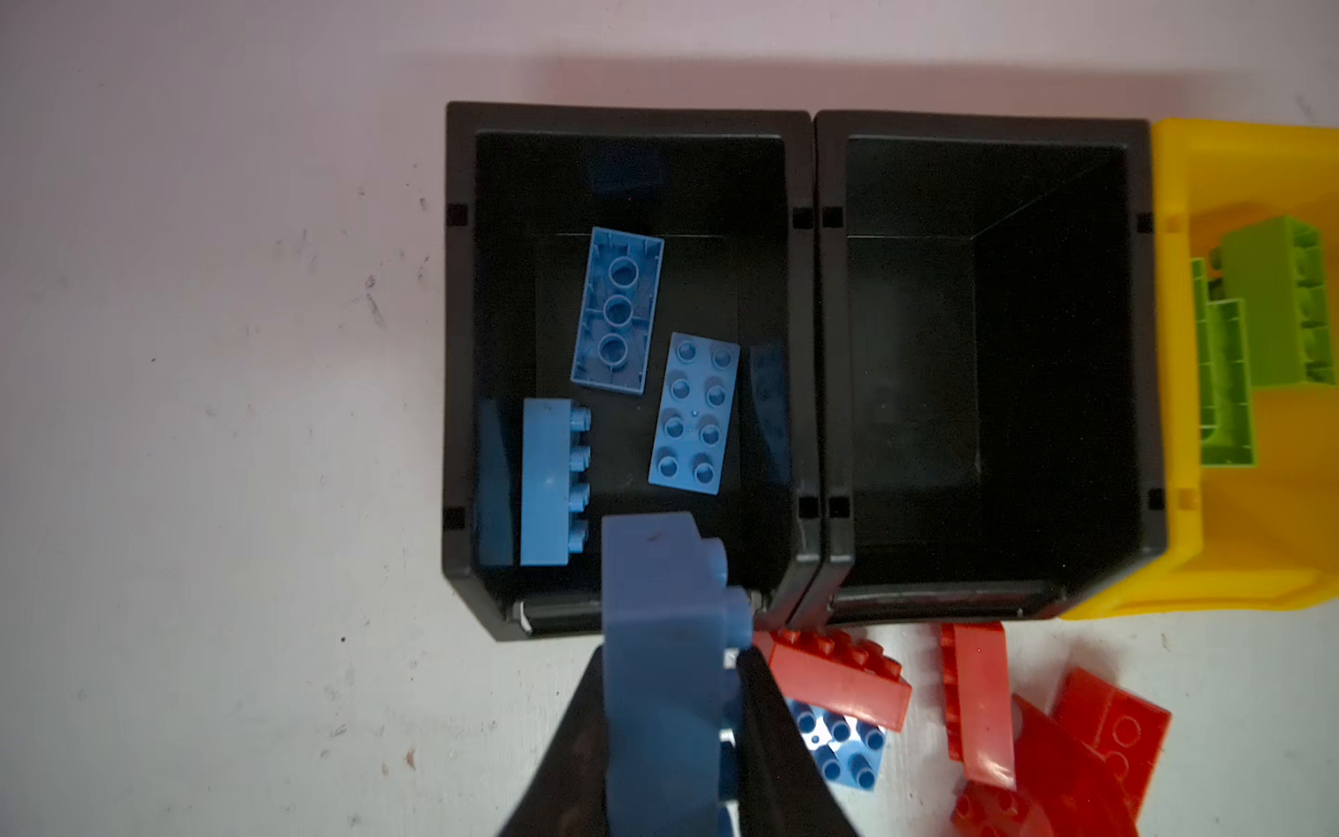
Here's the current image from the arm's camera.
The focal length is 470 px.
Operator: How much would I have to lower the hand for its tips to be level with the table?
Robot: 0.133m.
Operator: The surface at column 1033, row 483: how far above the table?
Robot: 0.029m.
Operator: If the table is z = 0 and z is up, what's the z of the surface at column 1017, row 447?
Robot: 0.022m.
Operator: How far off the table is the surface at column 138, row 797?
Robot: 0.000m.
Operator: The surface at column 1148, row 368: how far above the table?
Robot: 0.074m.
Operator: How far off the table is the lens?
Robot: 0.230m.
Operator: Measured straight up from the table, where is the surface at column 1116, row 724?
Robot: 0.018m.
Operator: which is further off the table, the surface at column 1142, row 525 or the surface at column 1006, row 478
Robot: The surface at column 1142, row 525.
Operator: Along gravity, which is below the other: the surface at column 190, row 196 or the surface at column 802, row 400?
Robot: The surface at column 190, row 196.
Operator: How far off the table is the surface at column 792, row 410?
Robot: 0.074m.
